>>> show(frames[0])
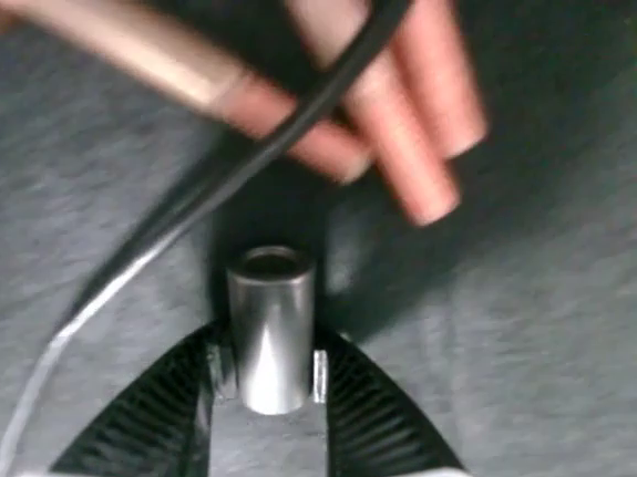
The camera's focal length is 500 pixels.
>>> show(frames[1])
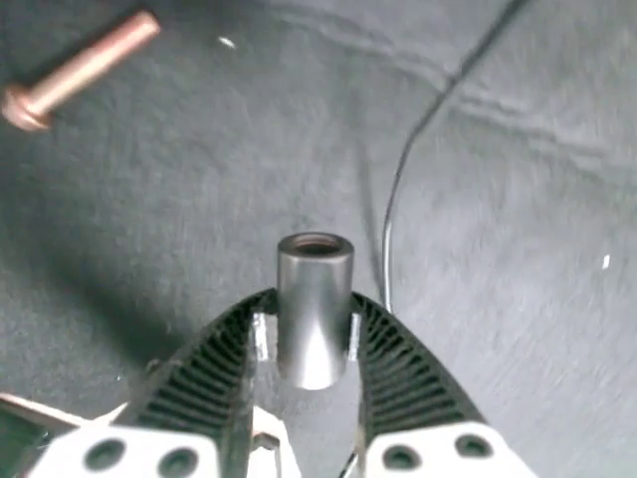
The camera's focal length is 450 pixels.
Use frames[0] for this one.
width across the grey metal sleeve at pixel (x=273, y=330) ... 1.9 centimeters
